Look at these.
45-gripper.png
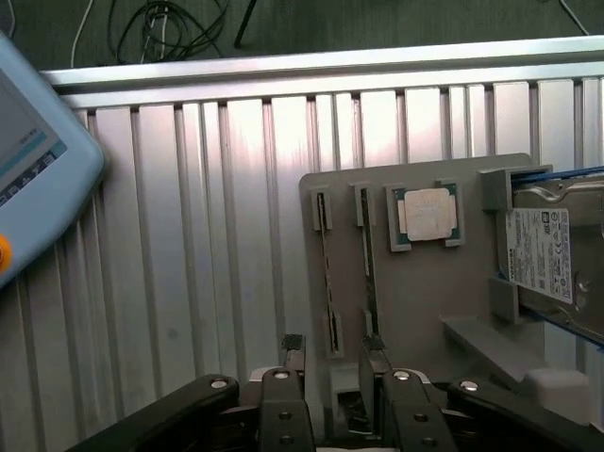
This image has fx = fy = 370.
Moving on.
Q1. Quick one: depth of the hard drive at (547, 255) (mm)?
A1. 255 millimeters.

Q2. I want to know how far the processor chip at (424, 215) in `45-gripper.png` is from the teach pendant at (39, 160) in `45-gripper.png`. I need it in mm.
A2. roughly 323 millimeters

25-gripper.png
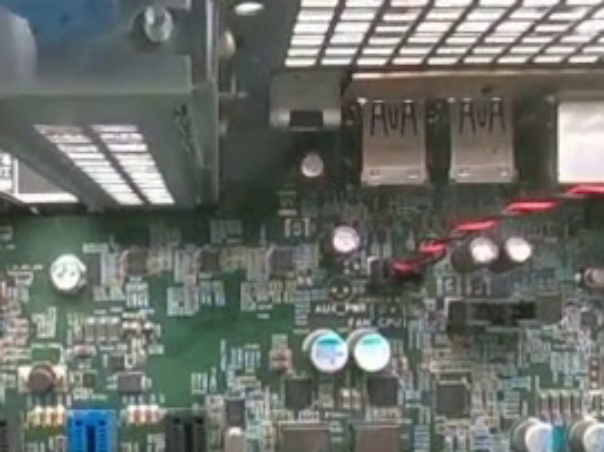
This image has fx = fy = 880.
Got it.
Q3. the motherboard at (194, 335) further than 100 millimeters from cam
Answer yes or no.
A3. Yes

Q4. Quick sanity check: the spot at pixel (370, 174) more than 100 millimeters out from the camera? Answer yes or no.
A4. Yes

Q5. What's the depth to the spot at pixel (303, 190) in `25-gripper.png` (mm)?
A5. Its depth is about 196 millimeters.

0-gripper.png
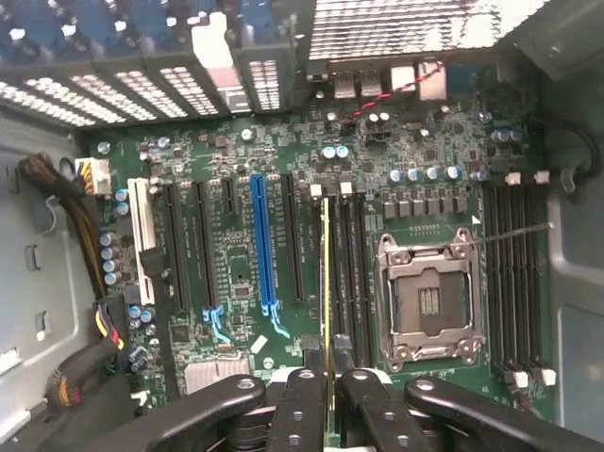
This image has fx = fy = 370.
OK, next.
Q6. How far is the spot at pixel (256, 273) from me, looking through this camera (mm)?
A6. Roughly 271 millimeters from the viewpoint.

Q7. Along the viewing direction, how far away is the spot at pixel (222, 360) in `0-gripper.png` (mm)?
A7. Somewhere near 271 millimeters.

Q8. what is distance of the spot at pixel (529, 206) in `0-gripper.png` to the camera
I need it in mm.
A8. I'd say 270 millimeters.

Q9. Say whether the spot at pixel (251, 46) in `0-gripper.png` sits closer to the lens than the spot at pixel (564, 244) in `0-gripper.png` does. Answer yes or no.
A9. Yes

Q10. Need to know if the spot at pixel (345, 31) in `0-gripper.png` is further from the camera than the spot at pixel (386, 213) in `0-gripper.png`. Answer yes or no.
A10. No

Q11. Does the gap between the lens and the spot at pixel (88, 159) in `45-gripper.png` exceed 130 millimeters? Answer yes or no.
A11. Yes

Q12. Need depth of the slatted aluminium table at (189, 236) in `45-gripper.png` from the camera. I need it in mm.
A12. Depth: 340 millimeters.

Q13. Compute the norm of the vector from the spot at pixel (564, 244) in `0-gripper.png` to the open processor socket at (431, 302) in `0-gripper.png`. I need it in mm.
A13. About 105 millimeters.

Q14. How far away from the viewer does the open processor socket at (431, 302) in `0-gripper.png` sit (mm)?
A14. 273 millimeters or so.

